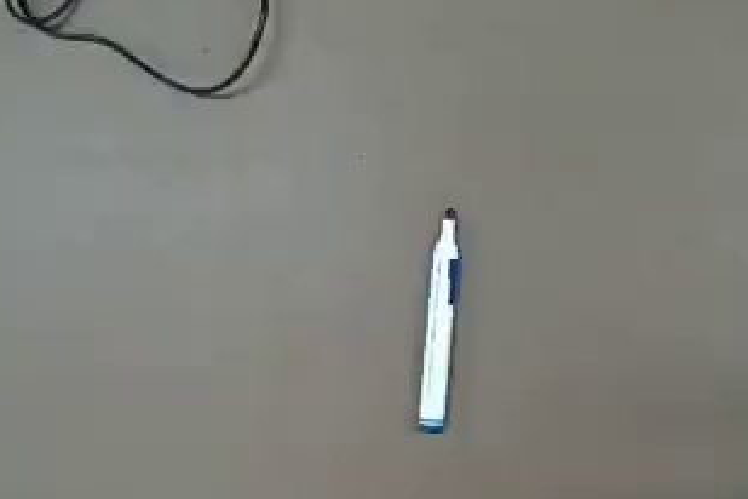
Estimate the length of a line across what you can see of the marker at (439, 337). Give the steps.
Actual span ~ 13.6 cm
Edge pixels: (431, 432), (450, 210)
Apparent span = sqrt((450 - 431)**2 + (432 - 210)**2) = 223 px
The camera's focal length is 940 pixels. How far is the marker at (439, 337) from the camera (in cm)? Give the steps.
Depth = focal length * actual span / apparent span = 940 * 13.6 / 223 = 57.3 cm
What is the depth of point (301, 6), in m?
0.57
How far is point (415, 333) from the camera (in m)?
0.59
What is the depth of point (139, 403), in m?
0.59
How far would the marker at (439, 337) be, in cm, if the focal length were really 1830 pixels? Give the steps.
Depth = focal length * actual span / apparent span = 1830 * 13.6 / 223 = 111.6 cm
